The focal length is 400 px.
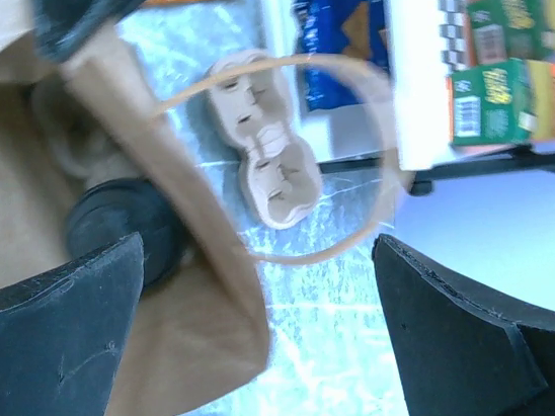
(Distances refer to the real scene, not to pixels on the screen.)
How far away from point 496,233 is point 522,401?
23.06 inches

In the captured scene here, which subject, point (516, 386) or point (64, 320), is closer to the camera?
point (516, 386)

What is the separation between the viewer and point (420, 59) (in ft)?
1.176

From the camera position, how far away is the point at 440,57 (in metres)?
0.376

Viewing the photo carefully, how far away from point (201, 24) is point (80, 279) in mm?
444

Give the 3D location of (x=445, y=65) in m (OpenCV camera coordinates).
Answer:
(0.163, -0.139, 0.382)

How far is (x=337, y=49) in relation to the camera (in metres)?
0.519

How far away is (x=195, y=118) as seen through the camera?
480mm

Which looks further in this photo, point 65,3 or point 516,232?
point 516,232

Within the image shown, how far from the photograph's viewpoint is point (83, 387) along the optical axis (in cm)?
10.4

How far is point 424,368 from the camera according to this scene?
103 millimetres

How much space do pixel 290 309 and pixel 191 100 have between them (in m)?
0.325

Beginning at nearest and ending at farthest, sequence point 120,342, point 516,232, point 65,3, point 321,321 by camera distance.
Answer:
point 120,342 → point 65,3 → point 516,232 → point 321,321

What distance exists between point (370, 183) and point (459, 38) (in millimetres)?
304

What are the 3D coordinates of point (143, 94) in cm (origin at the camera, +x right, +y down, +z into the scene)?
(-7.0, -5.9, 20.3)

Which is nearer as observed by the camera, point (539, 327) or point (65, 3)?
point (539, 327)

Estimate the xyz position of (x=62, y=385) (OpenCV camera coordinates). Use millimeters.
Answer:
(-51, 42, 94)

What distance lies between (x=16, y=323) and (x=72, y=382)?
3.0cm

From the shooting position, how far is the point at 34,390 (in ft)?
0.273

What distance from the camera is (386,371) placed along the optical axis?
28.74 inches

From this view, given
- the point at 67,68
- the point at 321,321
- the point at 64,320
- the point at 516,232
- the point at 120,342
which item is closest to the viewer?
the point at 64,320

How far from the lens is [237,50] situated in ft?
1.652

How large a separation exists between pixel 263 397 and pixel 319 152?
14.13 inches
